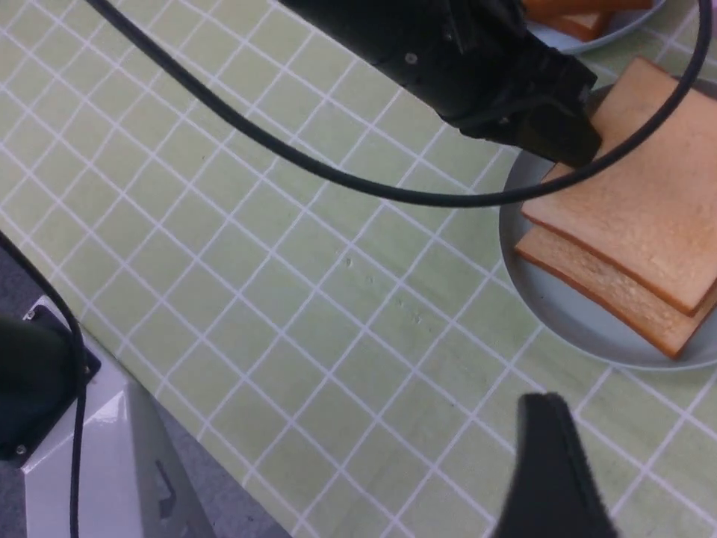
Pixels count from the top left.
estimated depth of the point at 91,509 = 0.520 meters
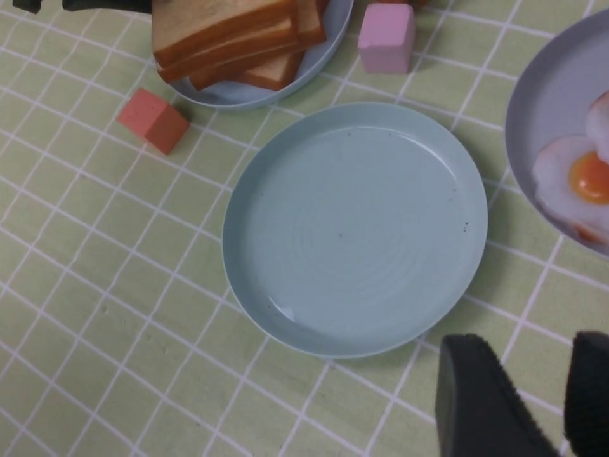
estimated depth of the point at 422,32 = 0.452 meters
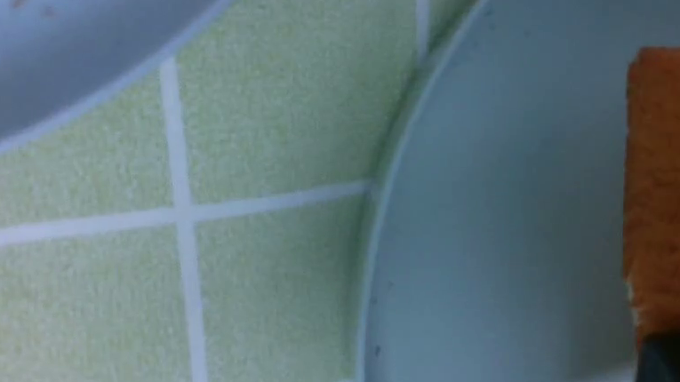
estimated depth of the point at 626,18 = 0.169 meters
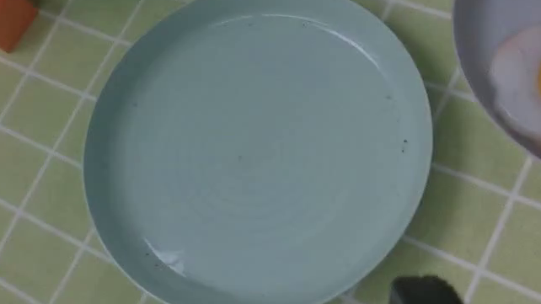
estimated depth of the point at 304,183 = 0.398 meters
